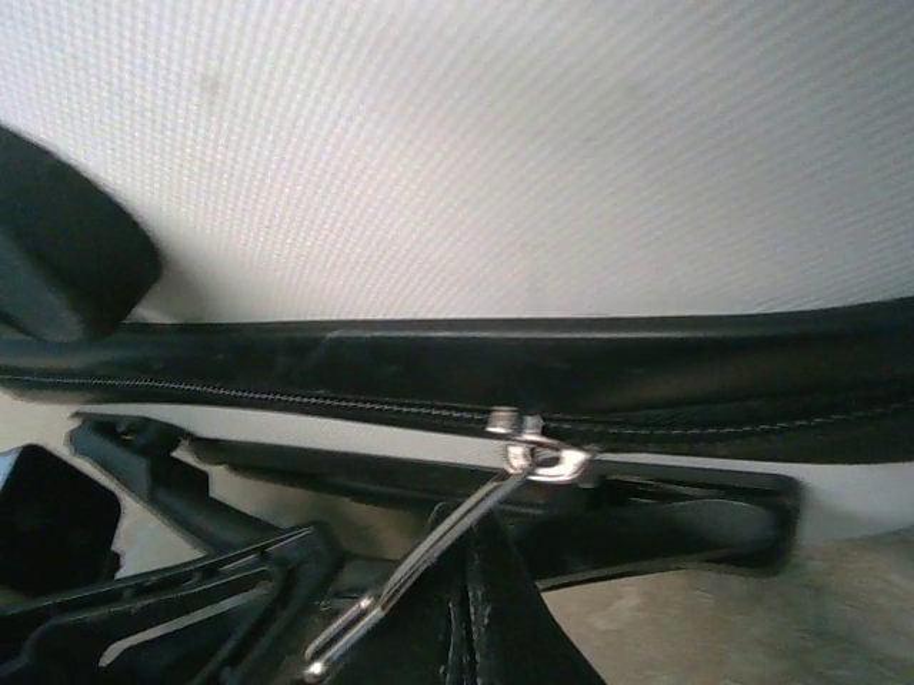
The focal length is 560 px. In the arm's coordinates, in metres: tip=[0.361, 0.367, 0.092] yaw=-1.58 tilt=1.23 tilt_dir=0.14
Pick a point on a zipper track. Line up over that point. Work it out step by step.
Zipper track: pixel (452, 417)
Where the gripper would land: (583, 639)
Gap right in the picture ≈ 0.008 m (measured parallel to the ground, though from here the point appears left of the landing spot)
Gap up in the picture ≈ 0.007 m
Picture right, in the arm's axes = (cos(yaw), sin(yaw)) = (cos(-1.58), sin(-1.58)) = (-0.009, -1.000)
Picture up, in the arm's axes = (-sin(yaw), cos(yaw)) = (1.000, -0.009)
Move = gap right × picture right + gap up × picture up = 0.008 × (-0.009, -1.000) + 0.007 × (1.000, -0.009) = (0.007, -0.008) m
Goal = tip + move = (0.361, 0.367) + (0.007, -0.008) = (0.368, 0.359) m
Length of the move = √(0.007² + (-0.008)²) = 0.011 m
Already lined up (within 0.02 m)? 0.011 < 0.02, so yes
